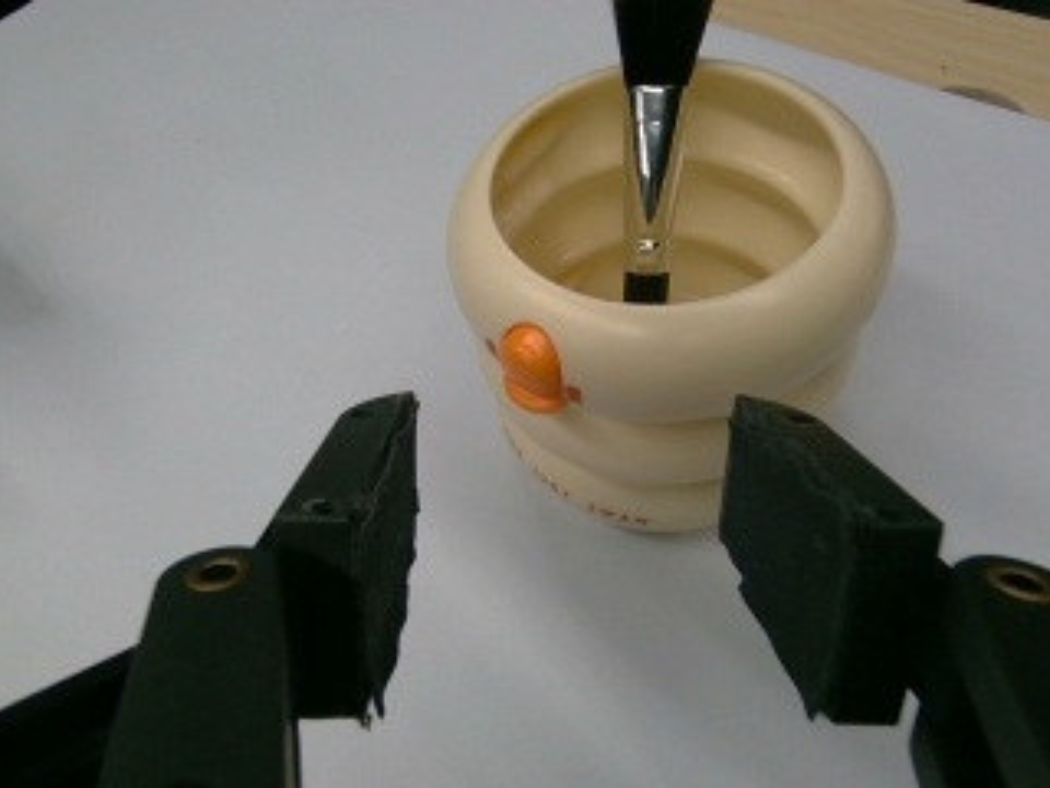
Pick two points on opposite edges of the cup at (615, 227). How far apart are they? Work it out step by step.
Real size ≈ 10.3 cm
Edges: (505, 129), (817, 409)
Size in pixels = √((817 - 505)² + (409 - 129)²) = 419 px
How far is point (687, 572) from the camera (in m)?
0.209
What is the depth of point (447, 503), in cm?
23.5
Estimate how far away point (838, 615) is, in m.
0.072
